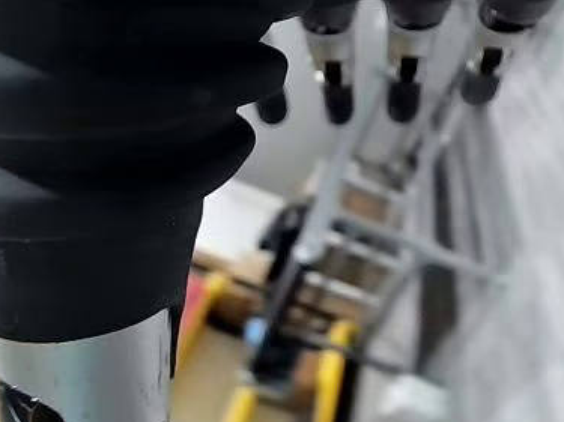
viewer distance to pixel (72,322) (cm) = 6.3
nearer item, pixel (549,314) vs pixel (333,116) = pixel (333,116)
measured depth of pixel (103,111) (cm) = 5.0
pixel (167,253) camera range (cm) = 6.6
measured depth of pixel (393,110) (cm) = 16.8
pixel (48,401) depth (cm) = 6.8
